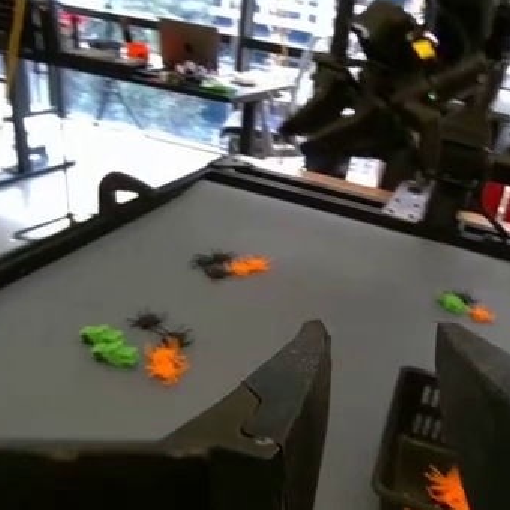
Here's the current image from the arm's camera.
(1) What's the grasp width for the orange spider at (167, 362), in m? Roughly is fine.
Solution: Approximately 0.03 m.
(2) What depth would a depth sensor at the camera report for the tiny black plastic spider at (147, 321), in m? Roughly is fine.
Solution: Approximately 0.42 m.
